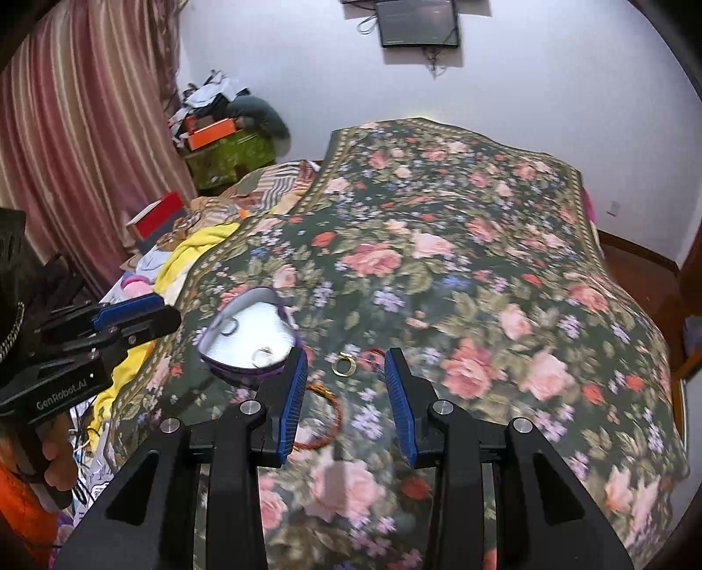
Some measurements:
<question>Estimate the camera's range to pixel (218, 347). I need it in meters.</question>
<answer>~0.245 m</answer>
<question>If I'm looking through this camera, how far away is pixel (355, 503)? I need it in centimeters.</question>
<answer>~15.3 cm</answer>
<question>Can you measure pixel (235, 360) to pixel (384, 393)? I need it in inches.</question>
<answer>~5.4 in</answer>
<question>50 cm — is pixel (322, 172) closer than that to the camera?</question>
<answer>no</answer>
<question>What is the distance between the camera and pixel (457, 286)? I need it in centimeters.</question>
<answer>~25.8 cm</answer>
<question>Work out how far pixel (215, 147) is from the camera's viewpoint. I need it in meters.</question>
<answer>~1.307 m</answer>
